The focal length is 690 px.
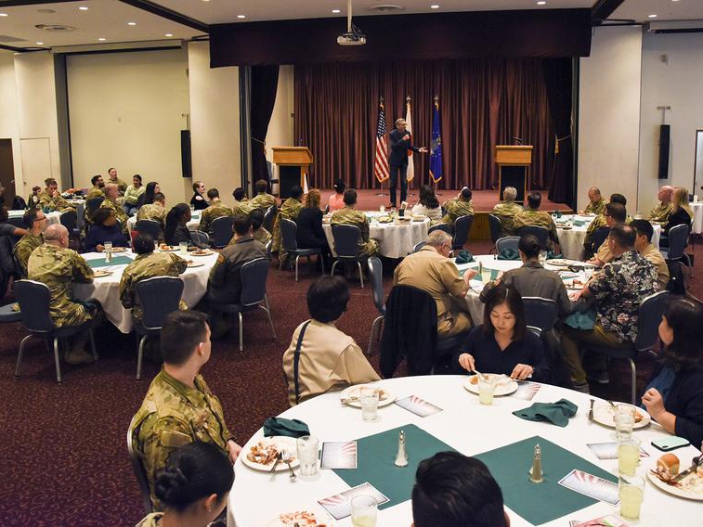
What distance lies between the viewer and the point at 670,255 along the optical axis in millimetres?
8241

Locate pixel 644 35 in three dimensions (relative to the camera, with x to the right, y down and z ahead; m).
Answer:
(5.65, -4.39, 13.08)

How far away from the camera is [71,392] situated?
18.2 ft

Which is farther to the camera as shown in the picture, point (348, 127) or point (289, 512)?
point (348, 127)

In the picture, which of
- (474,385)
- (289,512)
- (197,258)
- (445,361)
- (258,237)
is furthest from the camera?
(258,237)

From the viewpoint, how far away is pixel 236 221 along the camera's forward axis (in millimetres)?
6602

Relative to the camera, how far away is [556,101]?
12.9 meters

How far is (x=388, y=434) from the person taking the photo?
8.96 ft

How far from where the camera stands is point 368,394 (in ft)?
9.45

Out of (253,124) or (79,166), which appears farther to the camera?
(79,166)

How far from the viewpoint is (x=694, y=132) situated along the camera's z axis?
523 inches

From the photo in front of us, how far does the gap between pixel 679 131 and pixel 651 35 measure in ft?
6.32

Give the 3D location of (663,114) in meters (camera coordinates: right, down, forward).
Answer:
(6.11, -2.92, 13.30)

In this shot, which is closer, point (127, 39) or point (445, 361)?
point (445, 361)

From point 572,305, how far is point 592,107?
27.9ft

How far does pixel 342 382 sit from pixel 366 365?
148 millimetres

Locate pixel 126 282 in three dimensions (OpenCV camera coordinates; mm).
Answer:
(-1815, 154, 5647)

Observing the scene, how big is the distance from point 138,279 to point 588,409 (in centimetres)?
389

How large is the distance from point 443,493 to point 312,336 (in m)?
1.82

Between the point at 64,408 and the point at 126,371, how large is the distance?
81cm

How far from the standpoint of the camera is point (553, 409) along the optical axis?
9.28 ft

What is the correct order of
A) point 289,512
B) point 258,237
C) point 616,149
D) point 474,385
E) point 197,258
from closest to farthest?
point 289,512
point 474,385
point 197,258
point 258,237
point 616,149

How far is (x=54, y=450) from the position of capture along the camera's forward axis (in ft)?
14.9
